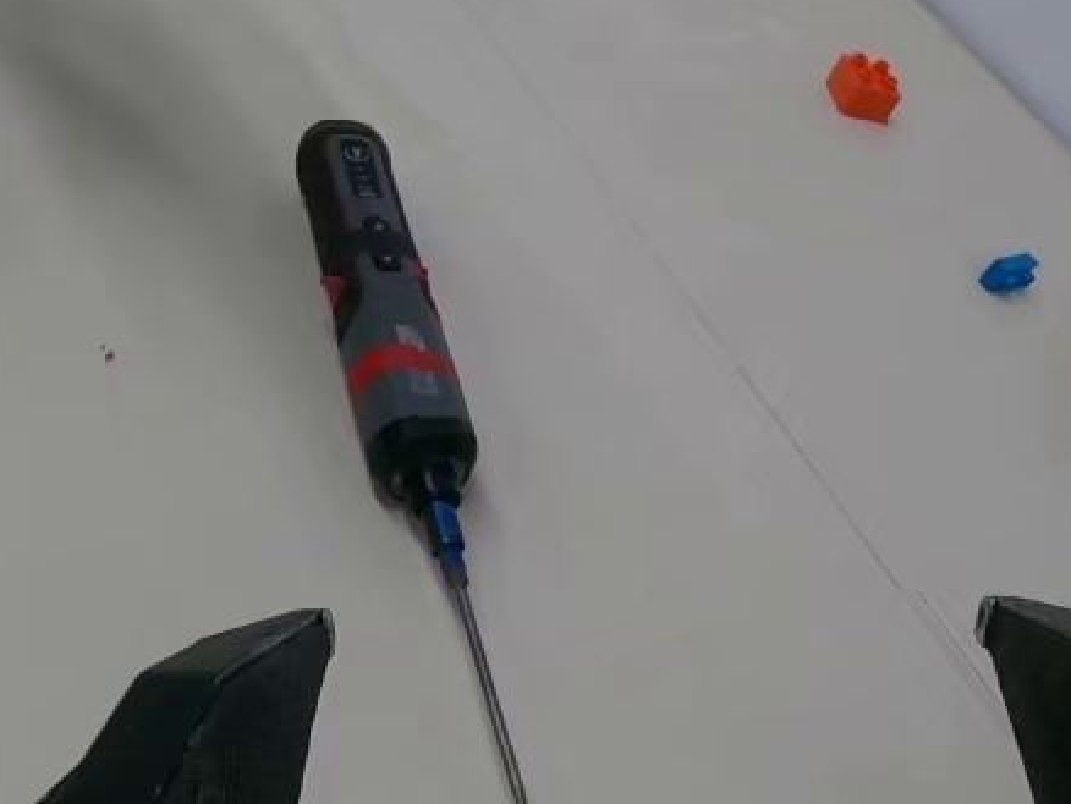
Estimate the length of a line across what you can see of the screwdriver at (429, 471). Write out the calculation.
Actual size: about 3.0 cm
Edge pixels: (375, 485), (475, 460)
Size in pixels = sqrt((475 - 375)^2 + (485 - 460)^2) = 103 px
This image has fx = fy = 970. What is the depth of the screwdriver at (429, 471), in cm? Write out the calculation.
Depth = focal length * actual size / size in pixels = 970 * 3.0 / 103 = 28.3 cm
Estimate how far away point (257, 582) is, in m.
0.269
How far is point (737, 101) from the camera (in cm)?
52.0
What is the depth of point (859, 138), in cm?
54.6
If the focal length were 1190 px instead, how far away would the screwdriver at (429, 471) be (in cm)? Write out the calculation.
Depth = focal length * actual size / size in pixels = 1190 * 3.0 / 103 = 34.7 cm
